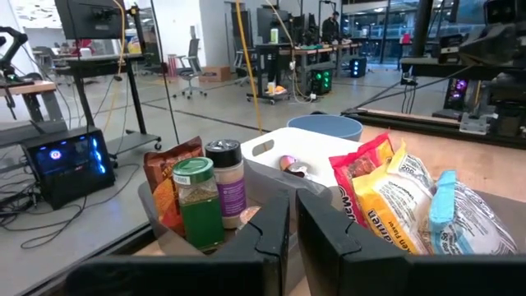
The estimated width of the green-lidded jar at (200, 205) is 1.6 inches.
Along its longest axis, the green-lidded jar at (200, 205) measures 4.2 inches.
The range from the camera to the green-lidded jar at (200, 205) is 11.2 inches.
